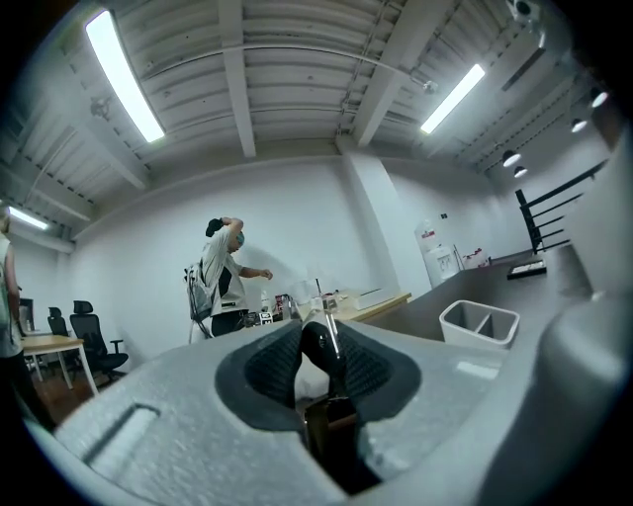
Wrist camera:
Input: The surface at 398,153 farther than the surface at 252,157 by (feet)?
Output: 1.9 feet
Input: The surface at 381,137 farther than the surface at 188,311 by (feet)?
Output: 3.1 feet
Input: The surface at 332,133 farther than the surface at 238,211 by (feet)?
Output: 1.2 feet
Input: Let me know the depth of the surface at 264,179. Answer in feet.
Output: 5.7 feet
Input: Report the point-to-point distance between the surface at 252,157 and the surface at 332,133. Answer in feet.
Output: 4.1 feet
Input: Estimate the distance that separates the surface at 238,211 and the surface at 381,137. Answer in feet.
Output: 8.6 feet
